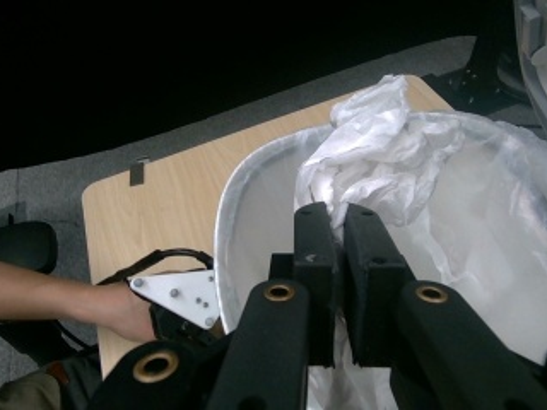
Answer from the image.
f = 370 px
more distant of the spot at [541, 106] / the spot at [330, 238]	spot at [541, 106]
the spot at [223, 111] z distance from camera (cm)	138.8
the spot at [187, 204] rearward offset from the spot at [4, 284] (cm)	15.9
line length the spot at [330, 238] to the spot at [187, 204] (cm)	47.9
